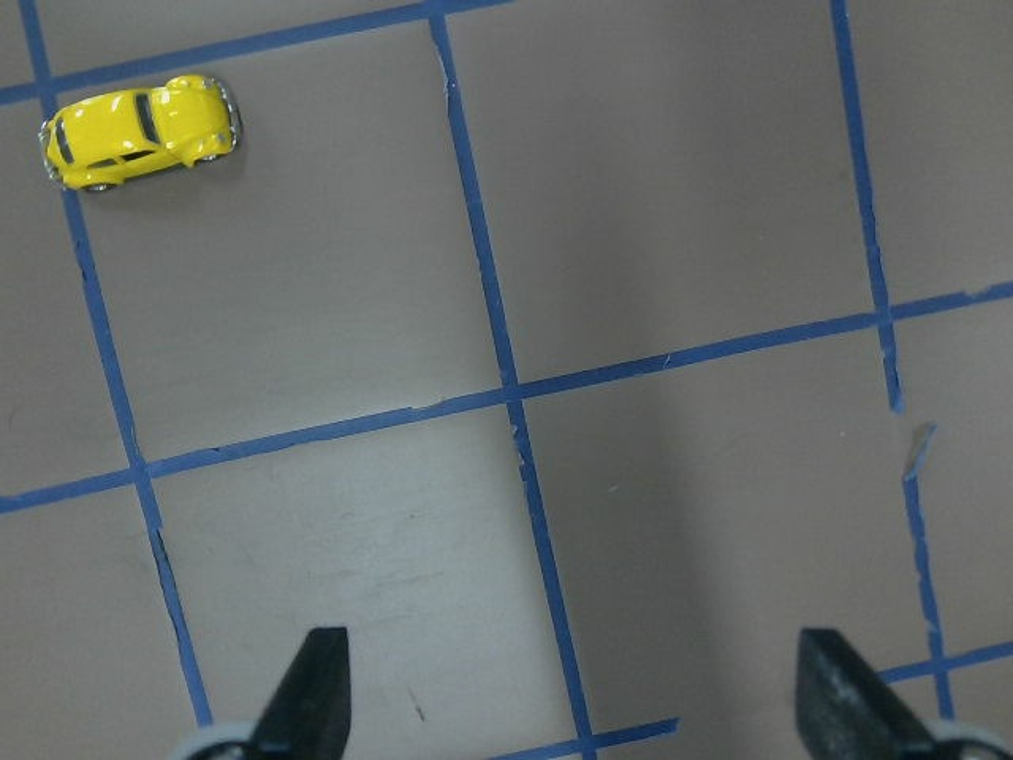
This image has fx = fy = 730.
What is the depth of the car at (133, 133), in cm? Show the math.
Physical size ~ 11.1 cm
Edges: (44, 158), (235, 106)
Apparent size = sqrt((235 - 44)**2 + (158 - 106)**2) = 198 px
Depth = focal length * physical size / apparent size = 730 * 11.1 / 198 = 40.9 cm
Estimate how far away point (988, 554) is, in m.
0.484
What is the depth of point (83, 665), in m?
0.474
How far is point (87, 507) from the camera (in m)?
0.464
